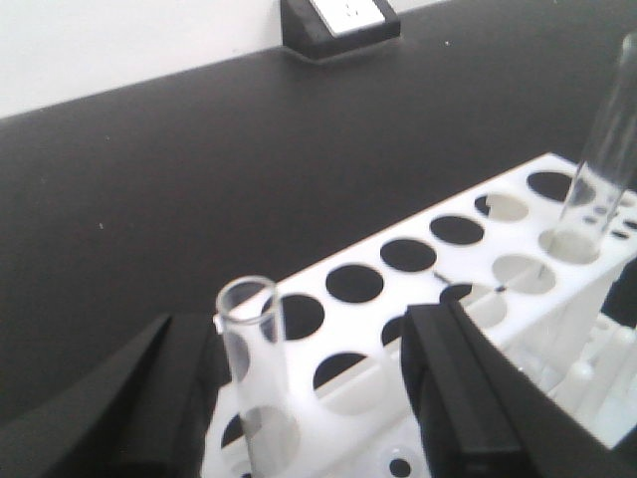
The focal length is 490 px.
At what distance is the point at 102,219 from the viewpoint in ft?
1.31

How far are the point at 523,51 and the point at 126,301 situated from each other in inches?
22.21

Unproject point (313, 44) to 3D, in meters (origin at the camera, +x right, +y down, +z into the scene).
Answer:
(0.006, -0.226, 0.642)

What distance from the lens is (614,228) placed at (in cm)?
21.5

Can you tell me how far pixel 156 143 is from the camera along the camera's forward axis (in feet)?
1.62

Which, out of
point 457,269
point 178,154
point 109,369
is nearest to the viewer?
point 109,369

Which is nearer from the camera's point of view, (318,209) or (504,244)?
(504,244)

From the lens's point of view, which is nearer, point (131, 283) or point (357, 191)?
point (131, 283)

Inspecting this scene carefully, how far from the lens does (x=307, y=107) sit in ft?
1.78

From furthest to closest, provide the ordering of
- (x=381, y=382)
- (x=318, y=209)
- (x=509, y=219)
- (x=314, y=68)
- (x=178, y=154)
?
(x=314, y=68)
(x=178, y=154)
(x=318, y=209)
(x=509, y=219)
(x=381, y=382)

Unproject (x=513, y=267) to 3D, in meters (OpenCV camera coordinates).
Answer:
(0.085, 0.021, 0.206)

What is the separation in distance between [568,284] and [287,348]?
0.363ft

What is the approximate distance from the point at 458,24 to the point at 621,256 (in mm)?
613

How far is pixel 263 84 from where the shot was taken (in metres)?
0.60

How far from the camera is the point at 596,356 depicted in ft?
0.76

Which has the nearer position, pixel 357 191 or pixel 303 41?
pixel 357 191

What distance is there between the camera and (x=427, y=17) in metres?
0.76

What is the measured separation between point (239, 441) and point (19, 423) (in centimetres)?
17.5

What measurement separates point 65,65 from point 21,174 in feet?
0.58

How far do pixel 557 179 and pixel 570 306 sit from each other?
0.243 ft

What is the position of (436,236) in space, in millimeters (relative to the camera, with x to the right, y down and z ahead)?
(57, 8, 220)

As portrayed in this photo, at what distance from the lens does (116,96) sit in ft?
1.96

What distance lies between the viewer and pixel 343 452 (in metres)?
0.14
